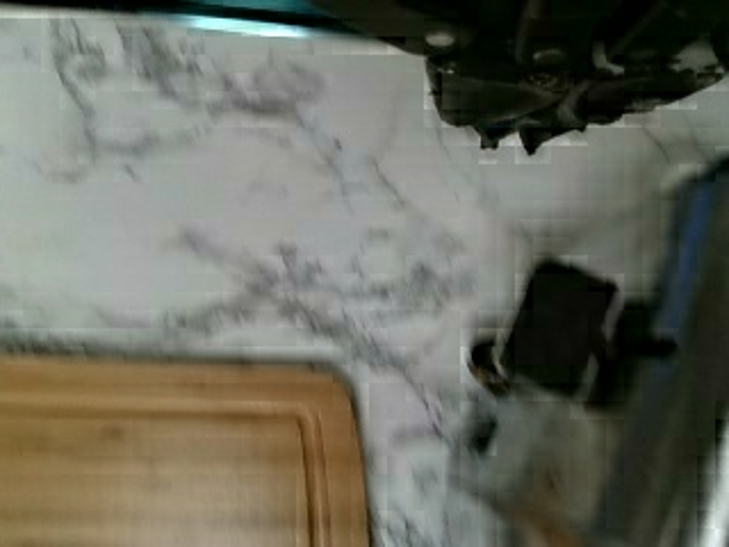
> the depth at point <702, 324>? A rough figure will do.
18 centimeters.
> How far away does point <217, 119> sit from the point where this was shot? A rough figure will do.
37 centimeters.
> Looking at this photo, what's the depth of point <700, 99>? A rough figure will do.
39 centimeters.
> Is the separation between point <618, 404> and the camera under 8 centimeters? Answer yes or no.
No.
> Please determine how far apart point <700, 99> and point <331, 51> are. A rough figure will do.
21 centimeters.
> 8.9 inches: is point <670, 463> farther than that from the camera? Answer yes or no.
No.
